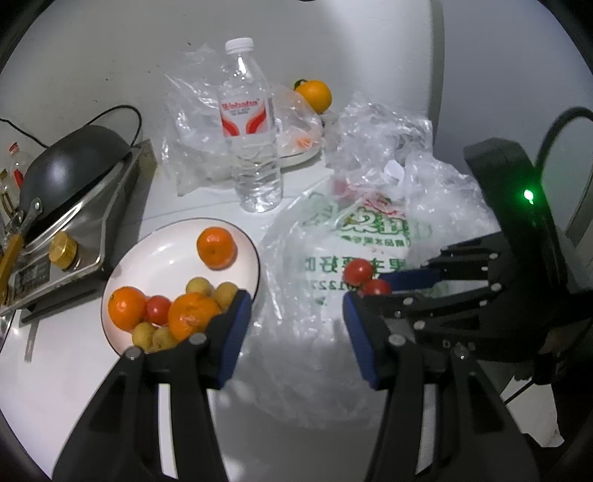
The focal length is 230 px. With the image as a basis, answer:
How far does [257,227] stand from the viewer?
0.28 meters

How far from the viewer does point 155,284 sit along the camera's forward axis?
0.696 feet

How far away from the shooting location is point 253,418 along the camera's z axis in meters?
0.13

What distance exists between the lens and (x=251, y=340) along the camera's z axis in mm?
172

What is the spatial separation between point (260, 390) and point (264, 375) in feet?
0.04

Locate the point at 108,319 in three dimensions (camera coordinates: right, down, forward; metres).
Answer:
(-0.180, 0.077, 0.154)

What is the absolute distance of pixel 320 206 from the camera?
0.889 feet

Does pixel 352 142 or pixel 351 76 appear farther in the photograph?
pixel 351 76

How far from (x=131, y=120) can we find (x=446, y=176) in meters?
0.68

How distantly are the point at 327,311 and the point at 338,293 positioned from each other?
22 mm

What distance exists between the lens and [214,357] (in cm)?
7.1

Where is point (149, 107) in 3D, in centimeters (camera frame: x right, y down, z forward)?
(-36.1, -32.8, 40.9)

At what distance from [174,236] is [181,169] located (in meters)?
0.15

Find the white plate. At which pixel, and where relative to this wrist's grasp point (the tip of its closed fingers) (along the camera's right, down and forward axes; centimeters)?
(163, 245), offset (-15.6, -2.7, 10.8)

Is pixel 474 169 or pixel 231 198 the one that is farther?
pixel 231 198

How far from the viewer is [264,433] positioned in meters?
0.12

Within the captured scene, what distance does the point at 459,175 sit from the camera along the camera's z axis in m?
0.26

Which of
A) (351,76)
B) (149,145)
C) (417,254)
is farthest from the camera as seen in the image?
(351,76)

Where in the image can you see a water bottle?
(249, 130)
